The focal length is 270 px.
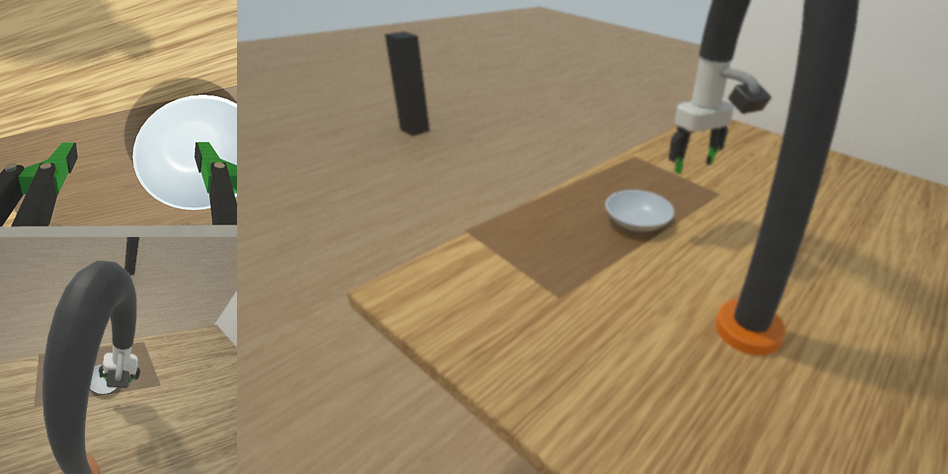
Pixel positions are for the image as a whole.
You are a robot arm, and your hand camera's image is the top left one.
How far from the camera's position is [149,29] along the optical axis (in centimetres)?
23.9

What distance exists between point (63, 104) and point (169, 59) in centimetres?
11.2

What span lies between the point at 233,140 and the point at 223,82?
0.198ft

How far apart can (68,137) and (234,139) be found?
169 mm

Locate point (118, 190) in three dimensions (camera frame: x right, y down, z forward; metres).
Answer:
(0.000, 0.081, 0.306)

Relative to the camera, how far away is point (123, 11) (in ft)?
0.775

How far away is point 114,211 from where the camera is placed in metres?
0.318

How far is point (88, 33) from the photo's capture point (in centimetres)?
24.6

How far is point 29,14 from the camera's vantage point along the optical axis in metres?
0.247

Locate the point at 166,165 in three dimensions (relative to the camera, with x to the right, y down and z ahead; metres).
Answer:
(0.051, 0.049, 0.281)

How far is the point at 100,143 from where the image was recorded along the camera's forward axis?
28.6cm

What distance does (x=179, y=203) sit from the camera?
0.885ft

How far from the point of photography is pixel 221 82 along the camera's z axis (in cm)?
24.9
